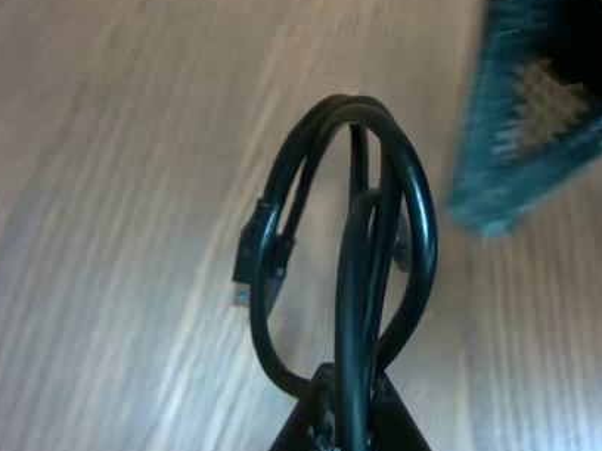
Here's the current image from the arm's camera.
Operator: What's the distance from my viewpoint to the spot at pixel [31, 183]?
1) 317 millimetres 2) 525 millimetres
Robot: 1
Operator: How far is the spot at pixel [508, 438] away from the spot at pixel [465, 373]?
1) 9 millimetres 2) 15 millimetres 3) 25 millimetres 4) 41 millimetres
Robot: 4
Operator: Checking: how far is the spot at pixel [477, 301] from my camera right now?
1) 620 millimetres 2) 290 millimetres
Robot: 2
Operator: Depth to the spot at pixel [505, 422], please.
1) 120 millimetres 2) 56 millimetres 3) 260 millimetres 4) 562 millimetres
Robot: 3
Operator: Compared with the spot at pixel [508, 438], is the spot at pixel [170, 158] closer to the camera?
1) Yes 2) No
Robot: 2
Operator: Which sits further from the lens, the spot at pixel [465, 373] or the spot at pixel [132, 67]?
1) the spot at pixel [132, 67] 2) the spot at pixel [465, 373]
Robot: 1
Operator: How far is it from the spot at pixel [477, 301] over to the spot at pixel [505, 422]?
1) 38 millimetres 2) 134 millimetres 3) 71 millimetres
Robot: 3
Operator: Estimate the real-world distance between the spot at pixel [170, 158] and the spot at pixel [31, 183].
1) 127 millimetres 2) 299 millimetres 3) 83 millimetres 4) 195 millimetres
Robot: 3
